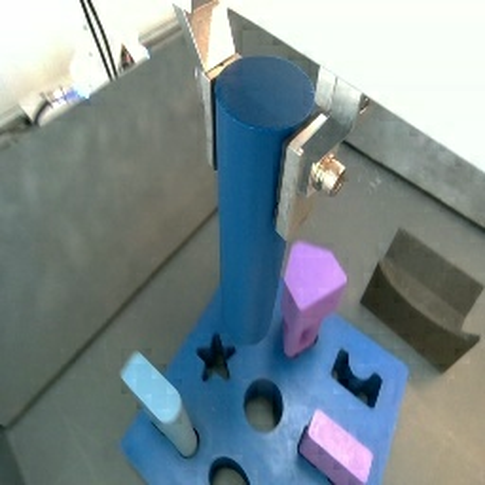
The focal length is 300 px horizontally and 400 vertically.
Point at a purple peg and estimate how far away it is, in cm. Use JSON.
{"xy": [309, 298], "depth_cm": 26.1}
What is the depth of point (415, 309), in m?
0.362
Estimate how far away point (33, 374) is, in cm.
36.6
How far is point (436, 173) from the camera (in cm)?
51.1
